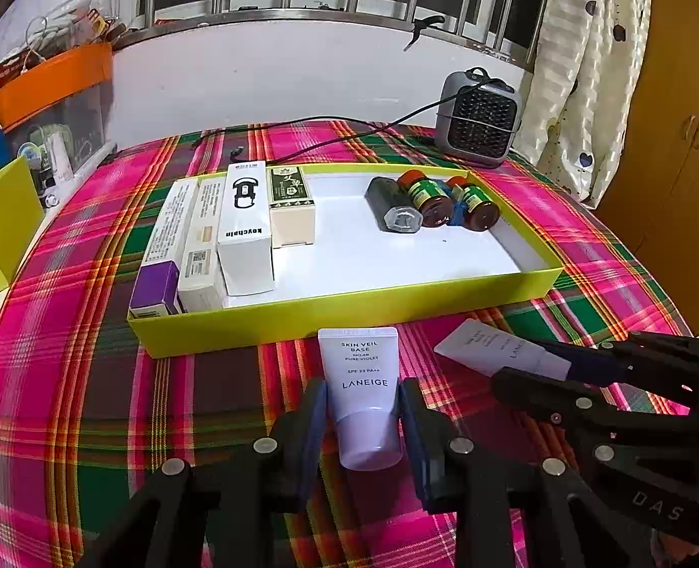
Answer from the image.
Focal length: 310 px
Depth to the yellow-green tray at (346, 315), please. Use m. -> I'd estimate 0.165 meters.
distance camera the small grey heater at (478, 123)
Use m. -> Roughly 0.376 meters from the viewpoint.
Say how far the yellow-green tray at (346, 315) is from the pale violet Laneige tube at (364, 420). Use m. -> Just about 0.069 meters.
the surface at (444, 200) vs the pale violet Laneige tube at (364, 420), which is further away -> The surface at (444, 200).
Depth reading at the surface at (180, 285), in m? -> Around 0.144 meters.
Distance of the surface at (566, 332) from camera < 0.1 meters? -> No.
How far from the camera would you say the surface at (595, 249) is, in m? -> About 0.296 meters from the camera.
